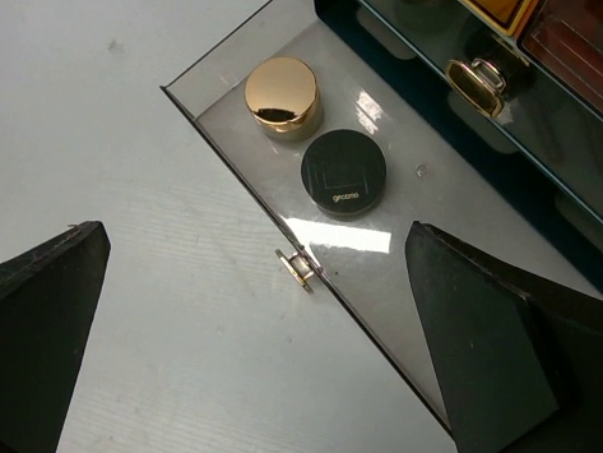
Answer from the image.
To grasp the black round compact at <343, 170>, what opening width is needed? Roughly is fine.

roughly 0.06 m

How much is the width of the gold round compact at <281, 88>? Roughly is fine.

roughly 0.05 m

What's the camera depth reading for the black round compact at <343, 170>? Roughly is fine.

roughly 0.37 m

